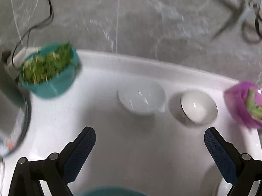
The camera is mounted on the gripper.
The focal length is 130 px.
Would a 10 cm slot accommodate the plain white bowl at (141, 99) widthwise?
no
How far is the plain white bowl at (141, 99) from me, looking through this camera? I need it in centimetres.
It's 36.2 cm away.
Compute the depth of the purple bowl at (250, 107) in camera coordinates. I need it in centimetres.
Estimated at 34.2 cm.
